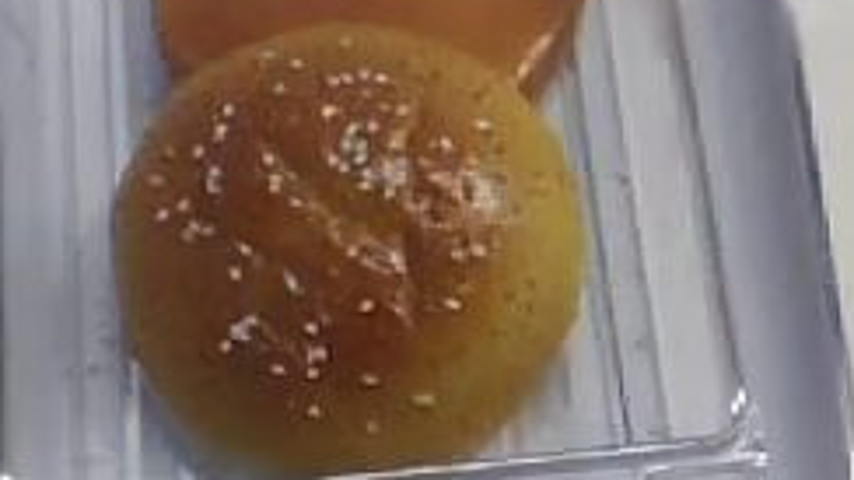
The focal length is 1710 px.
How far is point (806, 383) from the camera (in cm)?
34.5
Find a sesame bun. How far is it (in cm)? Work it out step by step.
Location: (344, 204)
Edges: (120, 273), (583, 221)
Apparent size = √((583 − 120)² + (273 − 221)²) = 466 px
Real size ≈ 8.9 cm
Distance = focal length × real size ÷ apparent size = 1710 × 8.9 ÷ 466 = 32.7 cm
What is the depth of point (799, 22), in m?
0.36
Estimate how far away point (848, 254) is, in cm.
35.2
